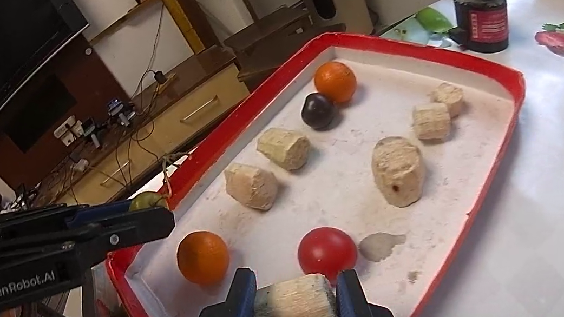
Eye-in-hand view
- A person stands across from the camera looking straight at it. To that person, is the orange fruit seen at 202,253 on the right or left side of the dark plum-like fruit seen at 319,112?
- right
- If the image were flipped top-to-bottom, would the orange fruit seen at 202,253 lie to the left or right of the dark plum-like fruit seen at 319,112?
- left
